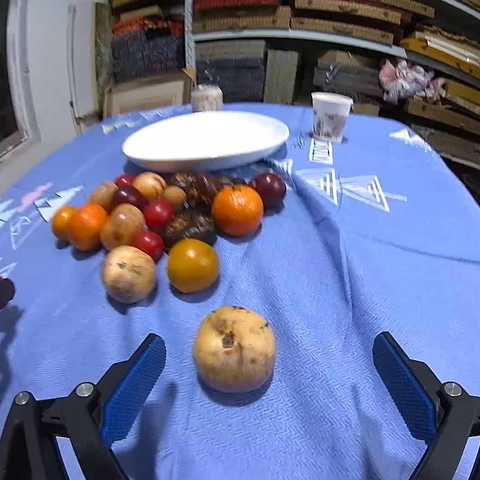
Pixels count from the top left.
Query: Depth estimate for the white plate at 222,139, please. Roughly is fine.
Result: 0.40 meters
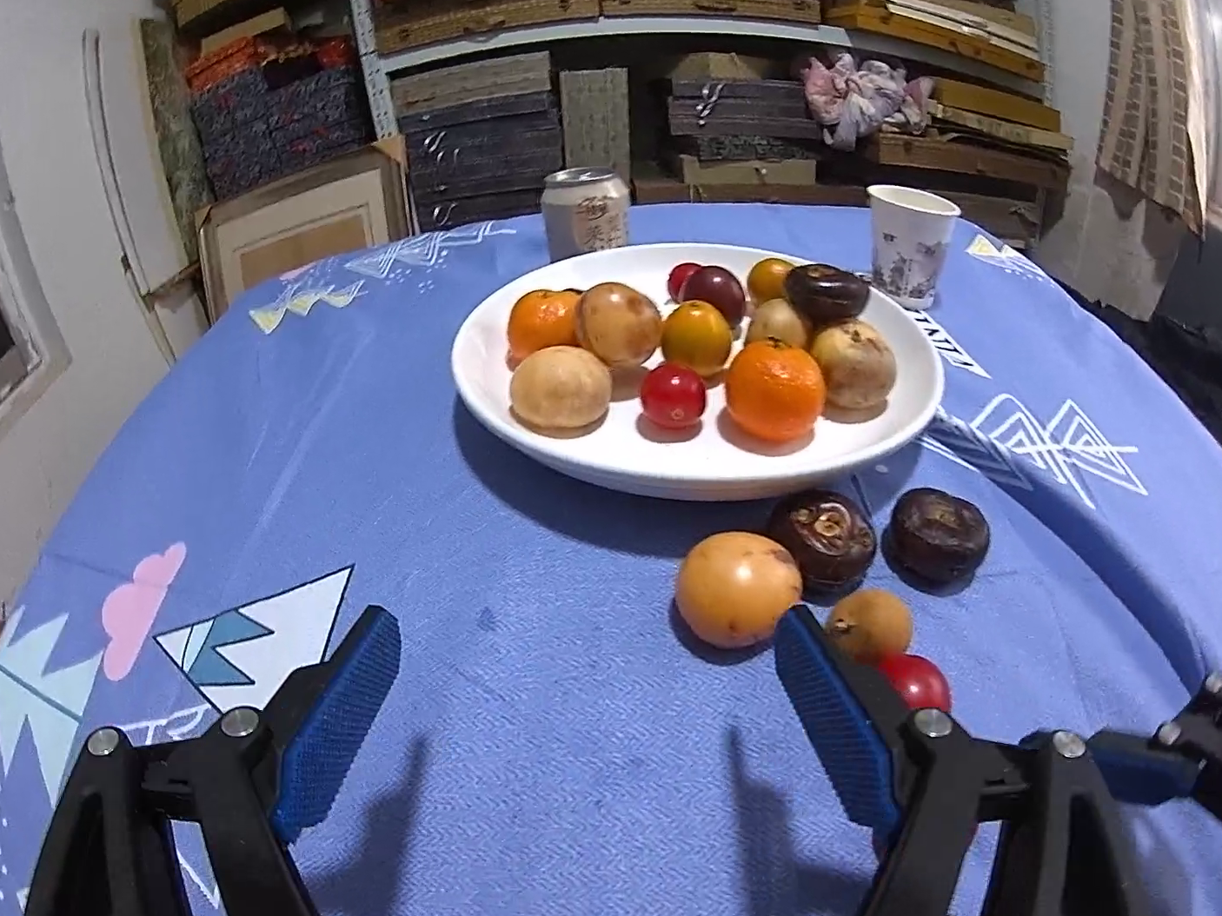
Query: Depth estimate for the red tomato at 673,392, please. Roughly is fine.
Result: 0.23 meters
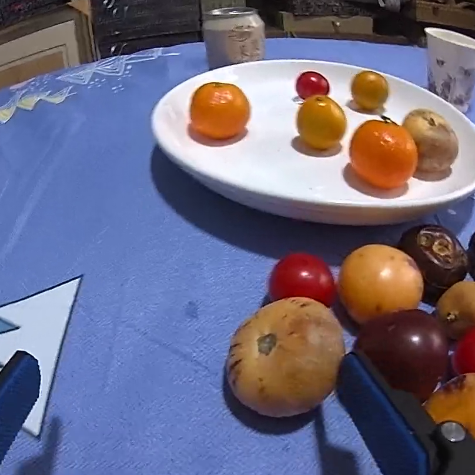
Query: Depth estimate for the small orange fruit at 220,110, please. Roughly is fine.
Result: 0.24 meters
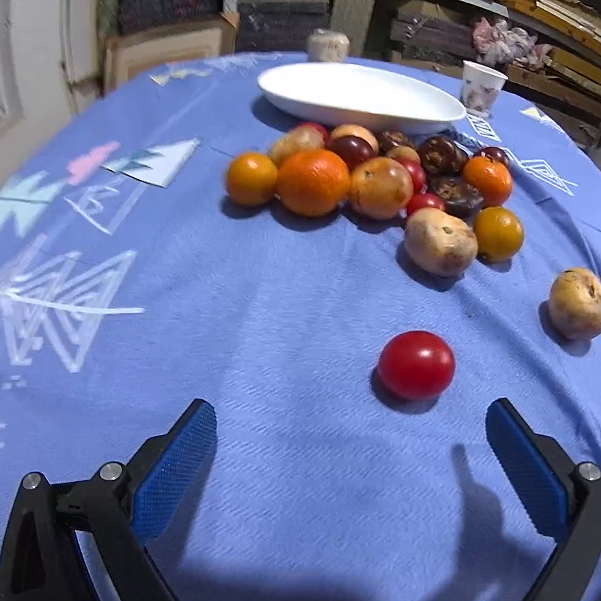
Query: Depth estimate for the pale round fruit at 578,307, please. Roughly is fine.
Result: 0.16 meters
